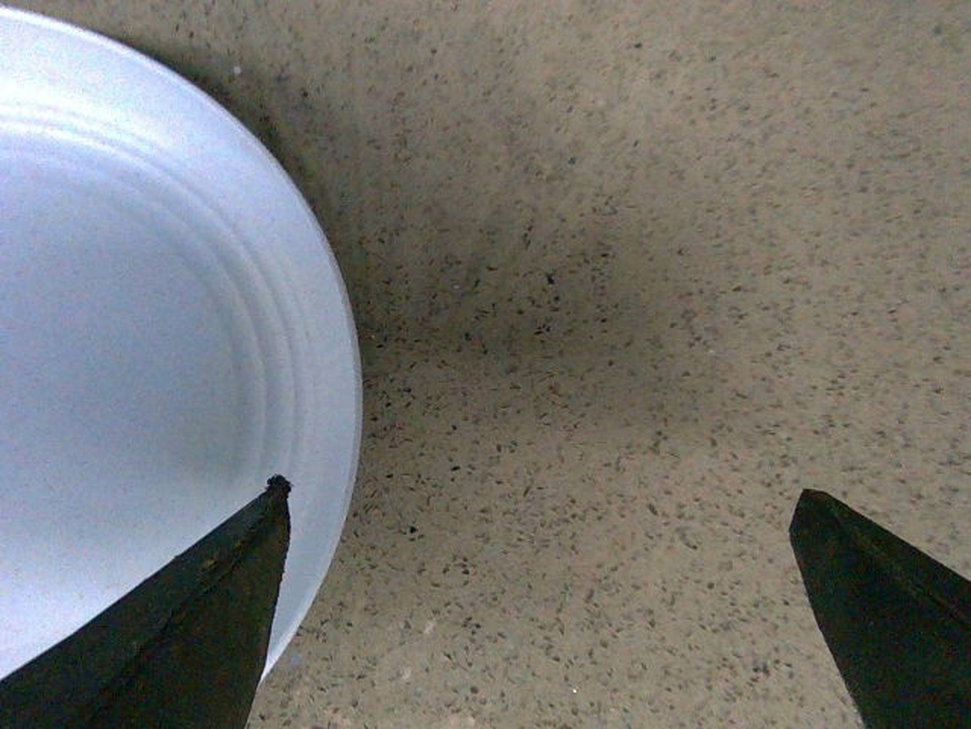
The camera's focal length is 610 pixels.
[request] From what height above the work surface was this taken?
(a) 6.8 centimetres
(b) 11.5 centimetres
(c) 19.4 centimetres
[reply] (c)
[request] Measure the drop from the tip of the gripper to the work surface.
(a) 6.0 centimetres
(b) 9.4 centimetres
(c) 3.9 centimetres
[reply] (b)
